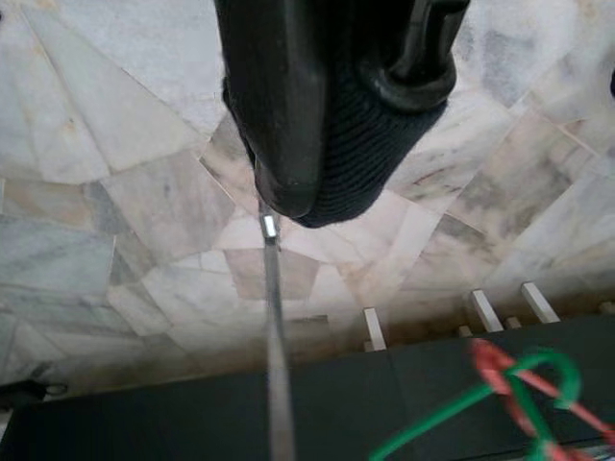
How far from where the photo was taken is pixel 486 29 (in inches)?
29.24

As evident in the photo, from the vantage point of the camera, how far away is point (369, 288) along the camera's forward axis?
127.0cm

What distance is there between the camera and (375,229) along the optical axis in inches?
42.55

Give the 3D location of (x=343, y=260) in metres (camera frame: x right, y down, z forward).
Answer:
(0.107, 0.070, 1.156)

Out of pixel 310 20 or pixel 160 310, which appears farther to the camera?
pixel 160 310

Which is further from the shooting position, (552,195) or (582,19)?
(552,195)

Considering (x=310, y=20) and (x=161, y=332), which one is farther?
(x=161, y=332)

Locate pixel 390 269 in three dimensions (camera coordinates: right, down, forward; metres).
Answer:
(0.259, 0.101, 1.216)

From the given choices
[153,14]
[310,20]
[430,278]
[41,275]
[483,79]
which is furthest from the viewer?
[430,278]

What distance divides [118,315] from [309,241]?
658mm

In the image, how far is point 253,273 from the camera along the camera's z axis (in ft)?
3.781

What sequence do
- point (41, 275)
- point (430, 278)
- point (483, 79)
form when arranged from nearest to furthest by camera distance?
point (483, 79) < point (41, 275) < point (430, 278)

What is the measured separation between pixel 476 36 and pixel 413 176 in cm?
32.8

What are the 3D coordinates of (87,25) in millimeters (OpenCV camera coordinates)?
(-384, -371, 679)

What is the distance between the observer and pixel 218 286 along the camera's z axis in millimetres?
1177

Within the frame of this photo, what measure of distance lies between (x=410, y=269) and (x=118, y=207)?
853mm

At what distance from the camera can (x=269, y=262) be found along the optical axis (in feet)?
1.810

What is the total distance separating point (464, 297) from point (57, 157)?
128.4 cm

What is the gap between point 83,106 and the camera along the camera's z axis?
774 millimetres

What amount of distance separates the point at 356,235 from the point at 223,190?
0.387 meters

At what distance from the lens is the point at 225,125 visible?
0.829m

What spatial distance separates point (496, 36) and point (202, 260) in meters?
0.875

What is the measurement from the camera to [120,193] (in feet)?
3.011
